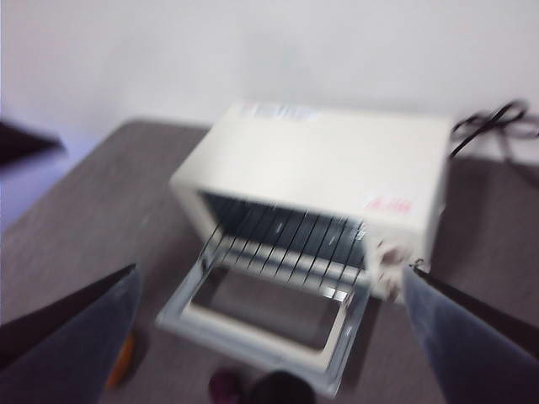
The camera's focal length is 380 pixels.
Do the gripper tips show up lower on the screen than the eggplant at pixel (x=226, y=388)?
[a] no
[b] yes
a

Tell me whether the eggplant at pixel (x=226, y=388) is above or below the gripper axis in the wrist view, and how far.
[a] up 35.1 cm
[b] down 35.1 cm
b

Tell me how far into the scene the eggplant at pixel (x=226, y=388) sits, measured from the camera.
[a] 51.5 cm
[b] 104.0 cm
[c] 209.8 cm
a

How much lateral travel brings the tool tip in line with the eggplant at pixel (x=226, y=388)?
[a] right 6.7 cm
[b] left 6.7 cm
b

